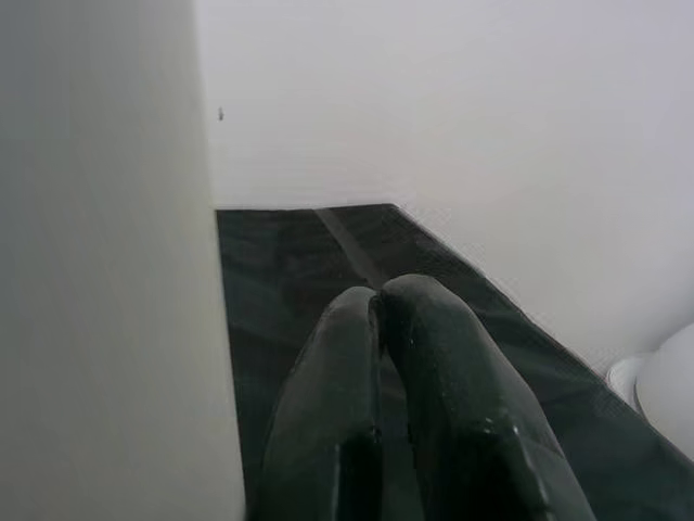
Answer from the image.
### Find the distance between the surface at 447,270 and the camera. Measure in millimetres. Tell me briefly.
Depth: 380 millimetres.

### So how far away from us is the surface at 538,408 in this picture, in millimetres? Answer in a sentence.
That's 64 millimetres.

### From this vantage point, how far off is the surface at 332,98, in millimetres? Answer in a sentence.
The camera is 402 millimetres from the surface at 332,98.

### Is the surface at 323,369 or is the surface at 416,73 the farther one from the camera? Answer in a sentence.
The surface at 416,73, it's more distant.

### Say how far the surface at 262,134 is from the surface at 416,73. Measure in millimetres. Tell me briefly.
Approximately 157 millimetres.

### The surface at 264,137: less than 200 millimetres from camera? Answer yes or no.
No.

